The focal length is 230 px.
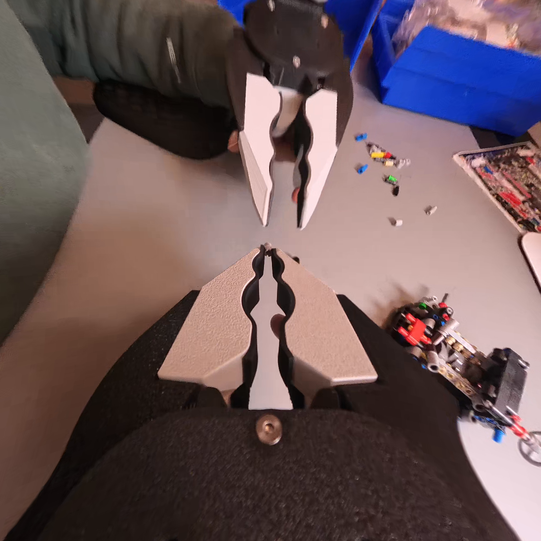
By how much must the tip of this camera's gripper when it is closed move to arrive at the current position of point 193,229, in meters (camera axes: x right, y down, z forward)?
(-0.078, -0.027, 0.079)

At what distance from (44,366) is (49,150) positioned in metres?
0.18

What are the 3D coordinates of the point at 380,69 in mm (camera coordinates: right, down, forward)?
(184, -337, 380)

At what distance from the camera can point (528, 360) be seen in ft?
0.74

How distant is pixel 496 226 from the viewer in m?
0.30

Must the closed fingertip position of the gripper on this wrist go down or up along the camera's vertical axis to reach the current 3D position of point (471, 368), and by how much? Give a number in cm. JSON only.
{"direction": "down", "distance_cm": 9.3}

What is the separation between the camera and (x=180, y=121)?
0.880 feet

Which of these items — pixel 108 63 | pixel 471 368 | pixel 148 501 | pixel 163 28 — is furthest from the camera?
pixel 108 63

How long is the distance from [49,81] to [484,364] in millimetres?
445

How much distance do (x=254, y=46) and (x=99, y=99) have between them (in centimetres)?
23.1

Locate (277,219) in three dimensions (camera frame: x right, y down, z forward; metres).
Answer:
(0.008, -0.056, 0.253)

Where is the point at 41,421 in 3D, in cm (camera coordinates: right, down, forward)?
(-15.3, 10.1, 15.2)

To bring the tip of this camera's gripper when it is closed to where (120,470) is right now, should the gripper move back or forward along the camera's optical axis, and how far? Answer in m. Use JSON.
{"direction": "back", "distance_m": 0.109}

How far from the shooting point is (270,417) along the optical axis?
0.05 metres

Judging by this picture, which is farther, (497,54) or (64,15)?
(497,54)

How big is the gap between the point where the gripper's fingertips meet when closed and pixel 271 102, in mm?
104

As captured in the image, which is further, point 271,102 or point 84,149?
point 84,149

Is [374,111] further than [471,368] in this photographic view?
Yes

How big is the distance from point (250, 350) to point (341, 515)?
0.04m

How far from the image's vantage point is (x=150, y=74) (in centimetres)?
26.0

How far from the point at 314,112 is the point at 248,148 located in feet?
0.19

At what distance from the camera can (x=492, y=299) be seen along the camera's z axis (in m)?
0.25

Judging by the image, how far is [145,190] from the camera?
0.24 m

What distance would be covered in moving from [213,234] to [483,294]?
0.30m

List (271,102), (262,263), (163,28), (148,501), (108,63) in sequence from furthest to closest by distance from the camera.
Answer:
(108,63)
(163,28)
(271,102)
(262,263)
(148,501)

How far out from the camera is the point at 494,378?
0.17 m

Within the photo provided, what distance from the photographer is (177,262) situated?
0.21 m
